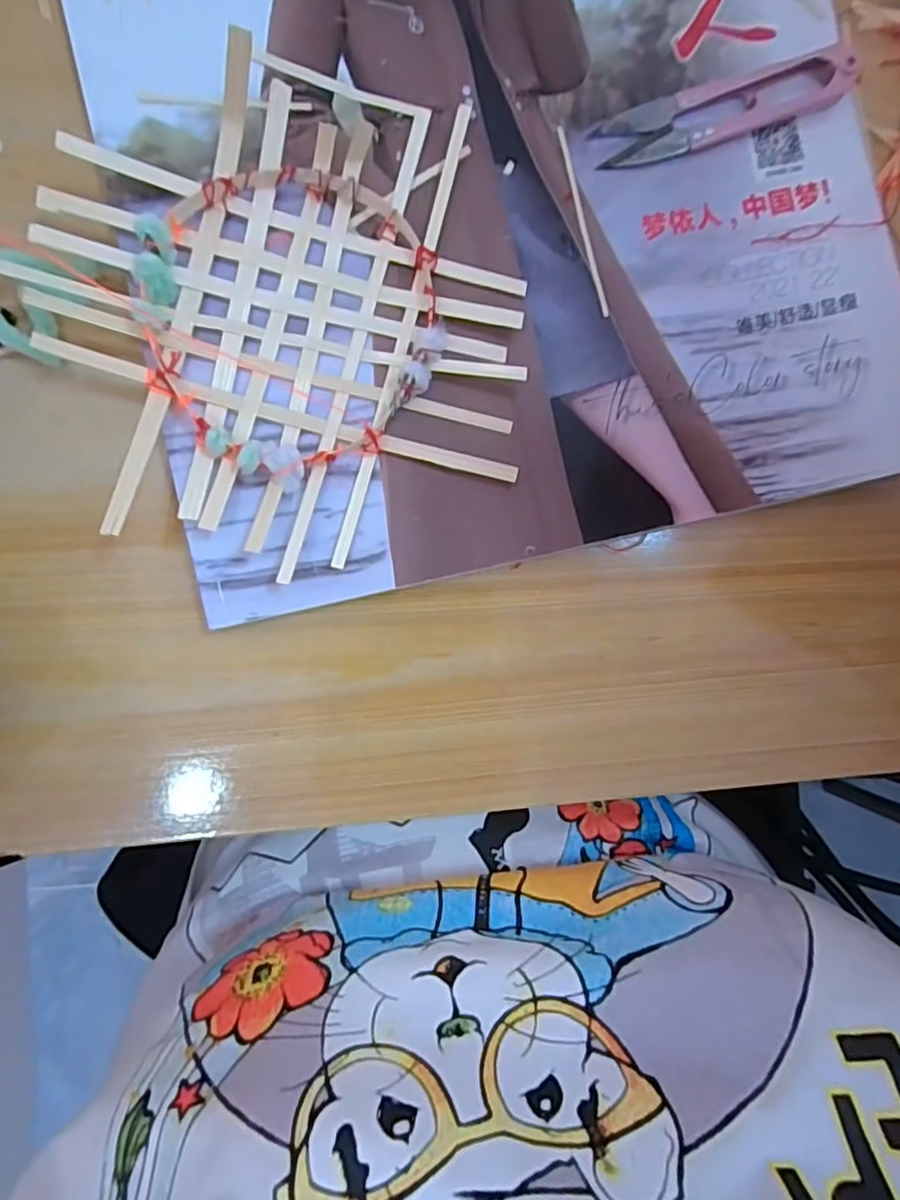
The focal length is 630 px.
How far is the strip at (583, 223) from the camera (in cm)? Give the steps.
Edge pixels: (558, 126), (606, 319)
Actual span ≈ 7.6 cm
Apparent span = √((606 − 558)² + (319 − 126)²) = 199 px
Depth = focal length × actual span ÷ apparent span = 630 × 7.6 ÷ 199 = 24.1 cm
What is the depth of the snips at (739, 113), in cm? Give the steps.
Edge pixels: (591, 140), (851, 53)
Actual span ≈ 10.4 cm
Apparent span = √((851 − 591)² + (140 − 53)²) = 274 px
Depth = focal length × actual span ÷ apparent span = 630 × 10.4 ÷ 274 = 23.9 cm
